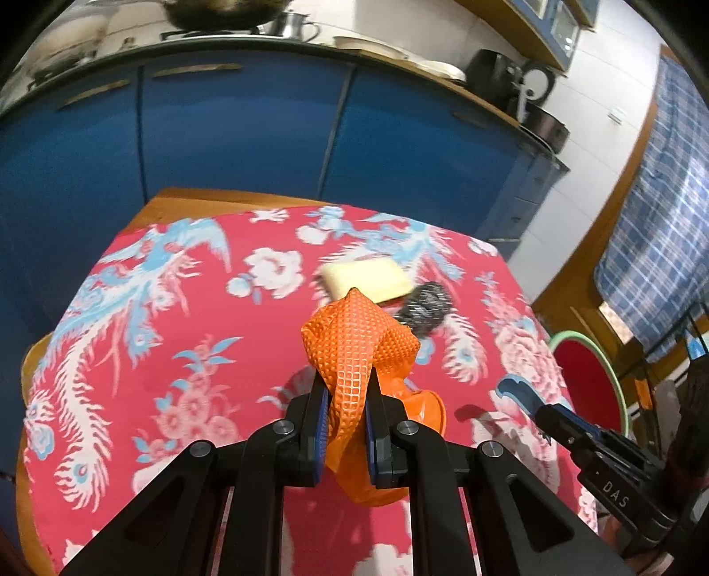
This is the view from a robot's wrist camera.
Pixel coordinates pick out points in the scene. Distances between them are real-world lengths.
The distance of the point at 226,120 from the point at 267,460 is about 51.1cm.
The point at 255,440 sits 6.8cm from the camera.
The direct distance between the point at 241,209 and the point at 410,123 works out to 45.8cm.
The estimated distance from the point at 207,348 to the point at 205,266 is 9.7cm.
